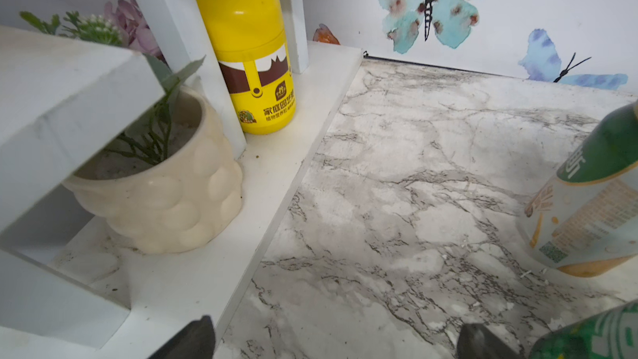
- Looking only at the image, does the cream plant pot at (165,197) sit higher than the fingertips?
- Yep.
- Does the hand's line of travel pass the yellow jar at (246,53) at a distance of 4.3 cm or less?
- nope
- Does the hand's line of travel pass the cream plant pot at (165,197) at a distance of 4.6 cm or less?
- nope
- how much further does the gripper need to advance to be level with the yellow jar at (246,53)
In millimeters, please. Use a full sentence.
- Along where the gripper points, the separation between its tips and the yellow jar at (246,53) is 173 mm.
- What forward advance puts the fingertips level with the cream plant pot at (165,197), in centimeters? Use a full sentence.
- Measured along the approach axis, the fingertips are short of the cream plant pot at (165,197) by 7.5 cm.
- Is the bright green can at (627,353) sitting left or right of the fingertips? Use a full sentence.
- The bright green can at (627,353) lies to the gripper's right.
